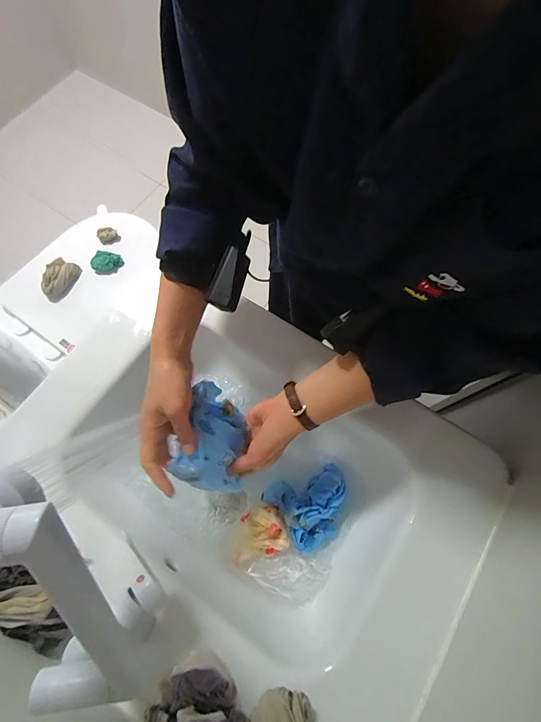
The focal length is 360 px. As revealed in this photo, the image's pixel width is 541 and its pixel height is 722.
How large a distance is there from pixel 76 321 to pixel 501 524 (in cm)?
112.0

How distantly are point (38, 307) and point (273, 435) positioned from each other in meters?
0.960

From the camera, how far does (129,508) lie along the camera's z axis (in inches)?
21.26

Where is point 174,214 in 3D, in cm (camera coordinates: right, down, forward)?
(-10.6, -16.2, 39.6)

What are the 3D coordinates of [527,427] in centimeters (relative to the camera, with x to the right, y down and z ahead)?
(34.9, 9.0, 48.5)

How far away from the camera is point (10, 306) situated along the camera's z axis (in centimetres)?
105.0

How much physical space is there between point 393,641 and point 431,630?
2.20 inches

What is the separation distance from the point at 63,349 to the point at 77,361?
1.976 feet

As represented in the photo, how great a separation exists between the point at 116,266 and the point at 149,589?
0.987 m

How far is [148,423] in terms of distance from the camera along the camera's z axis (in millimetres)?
402

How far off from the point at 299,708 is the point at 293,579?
0.159m

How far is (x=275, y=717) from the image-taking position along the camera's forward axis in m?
0.356

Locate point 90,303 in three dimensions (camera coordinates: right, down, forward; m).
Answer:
(-0.553, -0.176, 1.098)

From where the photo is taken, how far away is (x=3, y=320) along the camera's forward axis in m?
1.115

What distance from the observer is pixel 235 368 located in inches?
23.42

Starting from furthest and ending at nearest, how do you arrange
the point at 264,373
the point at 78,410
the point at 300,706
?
the point at 264,373 → the point at 78,410 → the point at 300,706

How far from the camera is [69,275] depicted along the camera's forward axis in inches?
43.13

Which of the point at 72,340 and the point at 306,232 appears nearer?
the point at 306,232

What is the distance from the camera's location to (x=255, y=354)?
23.49 inches

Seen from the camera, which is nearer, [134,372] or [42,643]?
[42,643]

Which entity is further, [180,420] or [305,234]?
[180,420]

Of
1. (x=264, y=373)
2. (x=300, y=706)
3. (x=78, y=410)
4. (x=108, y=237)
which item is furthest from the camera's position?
(x=108, y=237)

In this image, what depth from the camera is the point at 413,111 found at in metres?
0.183
